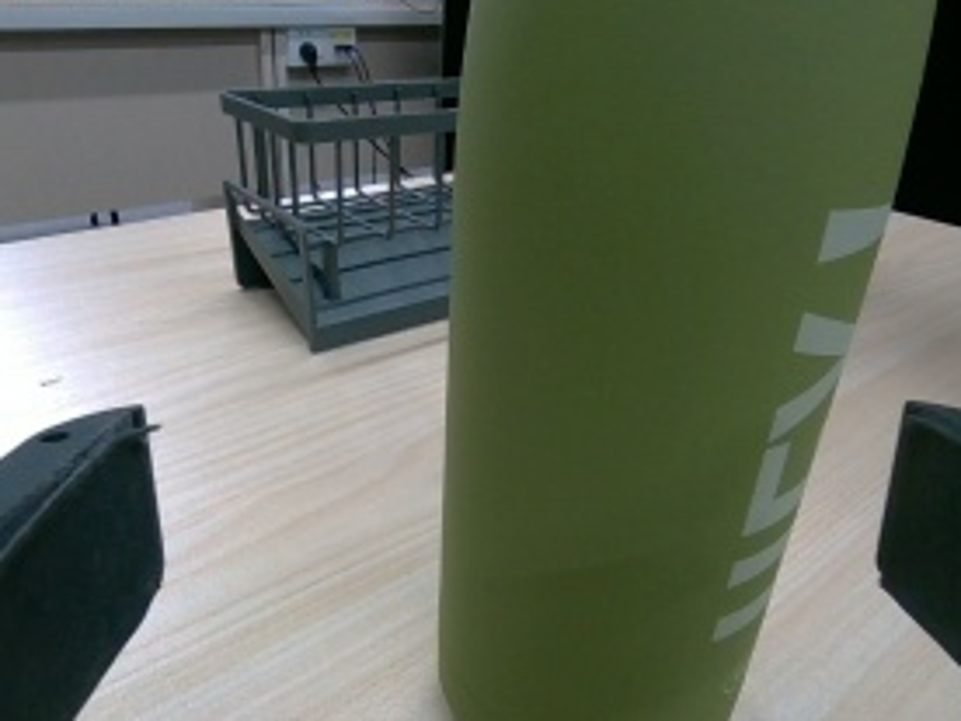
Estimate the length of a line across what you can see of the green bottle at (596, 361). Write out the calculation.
Physical size ~ 6.1 cm
Endpoints: (451, 352), (836, 378)
Size in the image = sqrt((836 - 451)**2 + (378 - 352)**2) = 386 px
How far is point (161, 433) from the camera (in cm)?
28.8
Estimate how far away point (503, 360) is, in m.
0.12
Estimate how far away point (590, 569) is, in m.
0.13
